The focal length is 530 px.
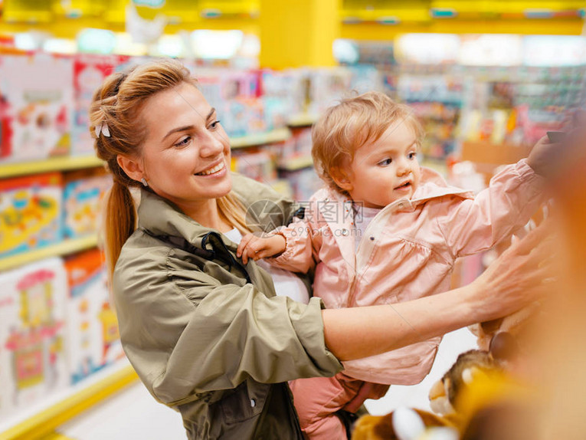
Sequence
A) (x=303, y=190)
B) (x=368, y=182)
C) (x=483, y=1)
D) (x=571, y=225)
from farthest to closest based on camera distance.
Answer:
1. (x=483, y=1)
2. (x=303, y=190)
3. (x=368, y=182)
4. (x=571, y=225)

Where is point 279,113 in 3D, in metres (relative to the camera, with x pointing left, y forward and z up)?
(0.09, 3.55, 0.72)

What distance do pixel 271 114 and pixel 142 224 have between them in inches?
99.1

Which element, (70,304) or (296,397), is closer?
(296,397)

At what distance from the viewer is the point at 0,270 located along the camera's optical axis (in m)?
2.15

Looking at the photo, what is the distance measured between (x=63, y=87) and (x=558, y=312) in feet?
7.24

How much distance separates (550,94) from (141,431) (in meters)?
1.58

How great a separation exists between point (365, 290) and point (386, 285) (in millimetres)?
40

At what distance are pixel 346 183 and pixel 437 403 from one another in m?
0.34

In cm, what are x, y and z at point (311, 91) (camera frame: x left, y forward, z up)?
(-14, 411, 100)

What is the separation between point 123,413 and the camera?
7.75ft

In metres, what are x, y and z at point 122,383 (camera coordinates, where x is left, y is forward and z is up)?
(0.89, 2.78, -0.85)

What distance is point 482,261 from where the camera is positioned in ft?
2.43

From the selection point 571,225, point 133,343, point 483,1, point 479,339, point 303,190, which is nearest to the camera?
point 571,225

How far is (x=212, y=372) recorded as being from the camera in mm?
813

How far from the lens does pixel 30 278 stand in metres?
2.22

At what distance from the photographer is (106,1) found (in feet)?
36.1

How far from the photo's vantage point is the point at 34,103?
2.12 metres

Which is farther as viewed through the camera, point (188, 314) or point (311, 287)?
point (311, 287)

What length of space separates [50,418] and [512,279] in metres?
2.36

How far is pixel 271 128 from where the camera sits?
3475mm

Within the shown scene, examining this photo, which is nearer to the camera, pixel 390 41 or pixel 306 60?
pixel 306 60

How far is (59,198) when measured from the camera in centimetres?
232
